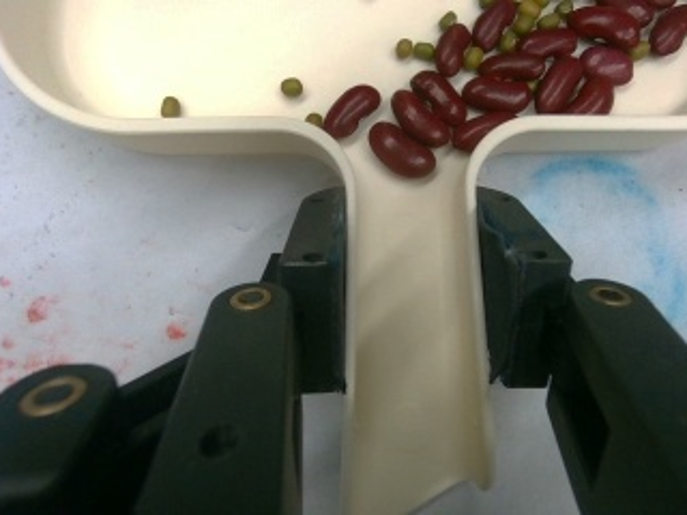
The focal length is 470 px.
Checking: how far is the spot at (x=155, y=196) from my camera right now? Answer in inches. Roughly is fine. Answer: about 5 inches
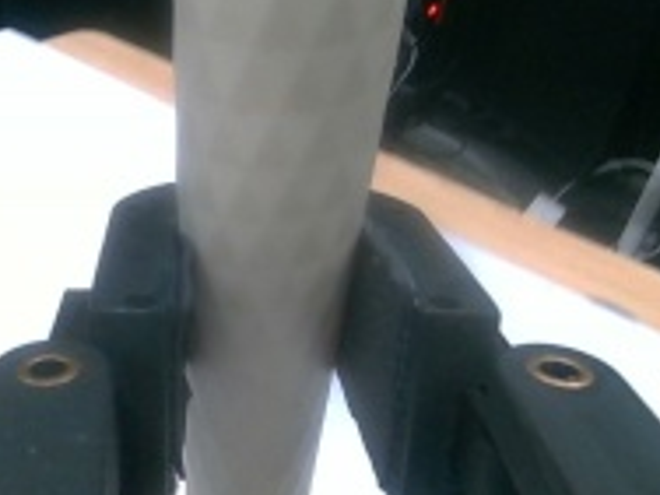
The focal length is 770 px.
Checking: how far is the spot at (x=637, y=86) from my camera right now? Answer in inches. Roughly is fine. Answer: about 67 inches
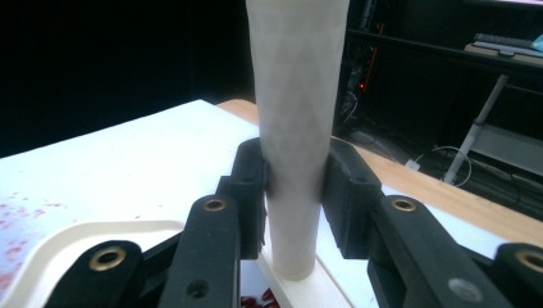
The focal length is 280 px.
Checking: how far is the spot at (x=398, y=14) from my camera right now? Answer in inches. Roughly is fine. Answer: about 63 inches
